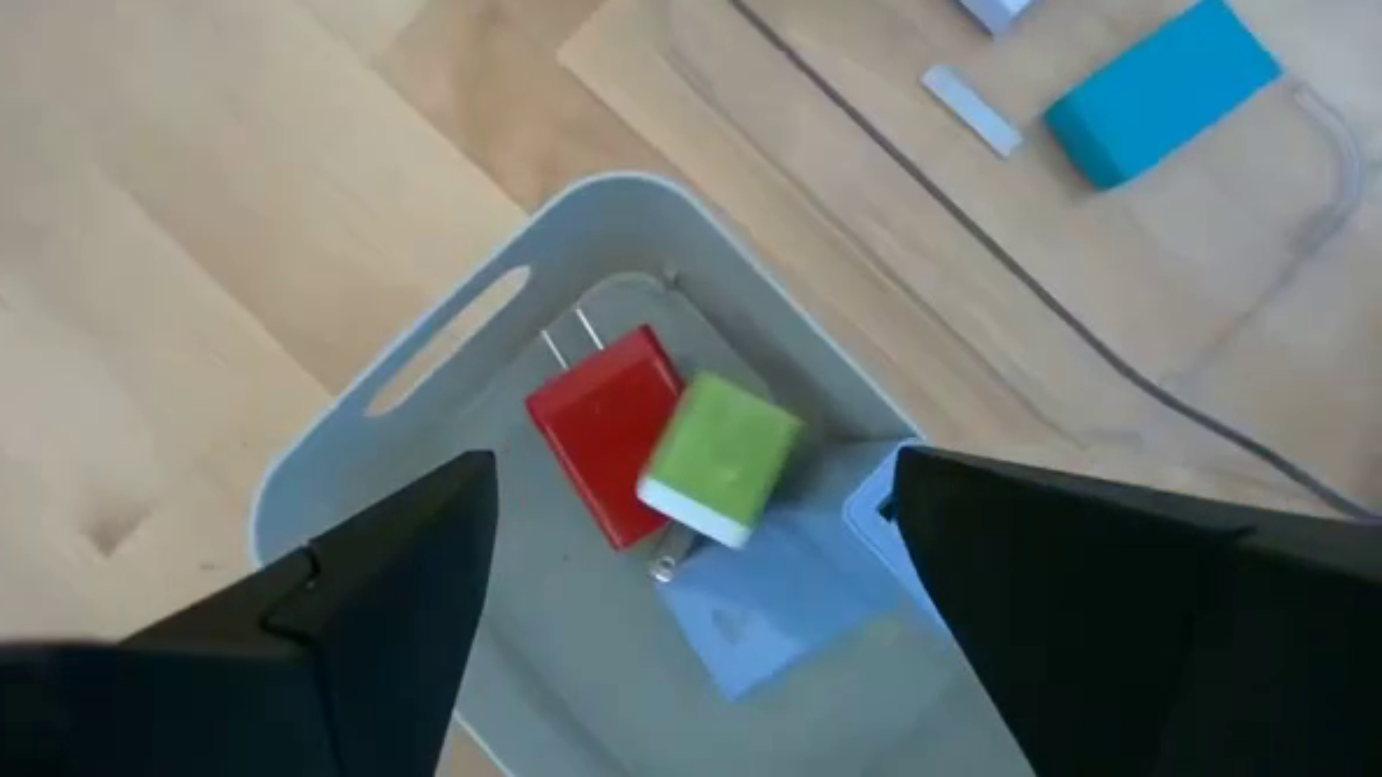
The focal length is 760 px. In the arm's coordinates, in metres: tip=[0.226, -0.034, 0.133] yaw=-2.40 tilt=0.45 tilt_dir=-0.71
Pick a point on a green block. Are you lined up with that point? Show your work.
Green block: pixel (720, 457)
Spot straight below the gripper: (695, 457)
Offset right in the picture ~ 0.006 m
Offset up in the picture ~ 0.000 m
Picture right, in the arm's axes = (cos(yaw), sin(yaw)) = (cos(-2.40), sin(-2.40)) = (-0.737, -0.675)
Picture up, in the arm's axes = (-sin(yaw), cos(yaw)) = (0.675, -0.737)
Move = offset right * picture right + offset up * picture up = 0.006 * (-0.737, -0.675) + 0.000 * (0.675, -0.737) = (-0.004, -0.004) m
Goal = tip + move = (0.226, -0.034) + (-0.004, -0.004) = (0.222, -0.038) m
Distance to move = sqrt((-0.004)**2 + (-0.004)**2) = 0.006 m
Lined up (within 0.02 m)? 0.006 < 0.02, so yes
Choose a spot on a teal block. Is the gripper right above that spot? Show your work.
Teal block: pixel (1162, 89)
Spot straight below the gripper: (695, 457)
Offset right in the picture ~ 0.153 m
Offset up in the picture ~ 0.117 m
Picture right, in the arm's axes = (cos(yaw), sin(yaw)) = (cos(-2.40), sin(-2.40)) = (-0.737, -0.675)
Picture up, in the arm's axes = (-sin(yaw), cos(yaw)) = (0.675, -0.737)
Move = offset right * picture right + offset up * picture up = 0.153 * (-0.737, -0.675) + 0.117 * (0.675, -0.737) = (-0.034, -0.190) m
Goal = tip + move = (0.226, -0.034) + (-0.034, -0.190) = (0.192, -0.224) m
Distance to move = sqrt((-0.034)**2 + (-0.190)**2) = 0.193 m
Lined up (within 0.02 m)? 0.193 >= 0.02, so no
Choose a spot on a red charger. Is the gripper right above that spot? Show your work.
Red charger: pixel (603, 431)
Spot straight below the gripper: (695, 457)
Offset right in the picture ~ -0.026 m
Offset up in the picture ~ 0.007 m
Picture right, in the arm's axes = (cos(yaw), sin(yaw)) = (cos(-2.40), sin(-2.40)) = (-0.737, -0.675)
Picture up, in the arm's axes = (-sin(yaw), cos(yaw)) = (0.675, -0.737)
Move = offset right * picture right + offset up * picture up = -0.026 * (-0.737, -0.675) + 0.007 * (0.675, -0.737) = (0.024, 0.012) m
Goal = tip + move = (0.226, -0.034) + (0.024, 0.012) = (0.250, -0.022) m
Distance to move = sqrt(0.024**2 + 0.012**2) = 0.027 m
Lined up (within 0.02 m)? 0.027 >= 0.02, so no
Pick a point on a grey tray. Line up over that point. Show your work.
Grey tray: pixel (394, 408)
Spot straight below the gripper: (695, 457)
Offset right in the picture ~ -0.083 m
Offset up in the picture ~ 0.013 m
Picture right, in the arm's axes = (cos(yaw), sin(yaw)) = (cos(-2.40), sin(-2.40)) = (-0.737, -0.675)
Picture up, in the arm's axes = (-sin(yaw), cos(yaw)) = (0.675, -0.737)
Move = offset right * picture right + offset up * picture up = -0.083 * (-0.737, -0.675) + 0.013 * (0.675, -0.737) = (0.070, 0.046) m
Goal = tip + move = (0.226, -0.034) + (0.070, 0.046) = (0.296, 0.012) m
Distance to move = sqrt(0.070**2 + 0.046**2) = 0.084 m
Already lined up (within 0.02 m)? 0.084 >= 0.02, so no
